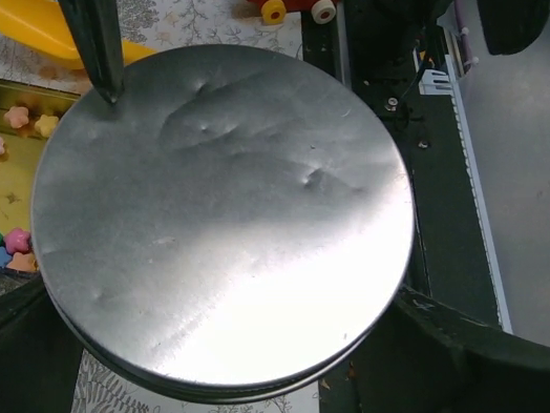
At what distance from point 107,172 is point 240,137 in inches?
1.18

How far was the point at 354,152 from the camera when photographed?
0.334 feet

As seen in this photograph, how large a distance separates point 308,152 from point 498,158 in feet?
1.46

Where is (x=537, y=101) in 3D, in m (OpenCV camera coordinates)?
(0.286, -0.115, 0.526)

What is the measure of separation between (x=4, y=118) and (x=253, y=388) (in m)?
0.45

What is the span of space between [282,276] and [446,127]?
0.45 meters

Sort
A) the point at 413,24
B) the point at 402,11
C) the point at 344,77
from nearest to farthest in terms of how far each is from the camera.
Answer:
the point at 402,11 < the point at 413,24 < the point at 344,77

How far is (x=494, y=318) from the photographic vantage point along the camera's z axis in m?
0.41

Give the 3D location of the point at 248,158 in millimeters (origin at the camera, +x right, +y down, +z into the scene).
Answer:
(-6, -10, 98)

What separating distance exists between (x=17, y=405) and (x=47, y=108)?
1.295 ft

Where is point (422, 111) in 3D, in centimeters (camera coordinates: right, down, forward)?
(15.4, -10.0, 49.7)

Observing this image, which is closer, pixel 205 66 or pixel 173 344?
pixel 173 344

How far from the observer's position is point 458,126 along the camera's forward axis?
1.626 feet

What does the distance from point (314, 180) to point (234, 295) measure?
3.0cm

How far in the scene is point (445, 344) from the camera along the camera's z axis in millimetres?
83

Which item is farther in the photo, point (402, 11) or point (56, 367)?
point (402, 11)

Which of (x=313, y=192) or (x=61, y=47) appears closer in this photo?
(x=313, y=192)

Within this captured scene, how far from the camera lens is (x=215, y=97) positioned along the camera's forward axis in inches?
4.08

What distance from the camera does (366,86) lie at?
495mm

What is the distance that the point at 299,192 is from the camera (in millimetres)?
96

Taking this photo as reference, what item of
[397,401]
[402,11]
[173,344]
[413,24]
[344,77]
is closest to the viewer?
[173,344]

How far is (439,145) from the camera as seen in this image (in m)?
0.48

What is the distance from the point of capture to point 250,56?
110 mm
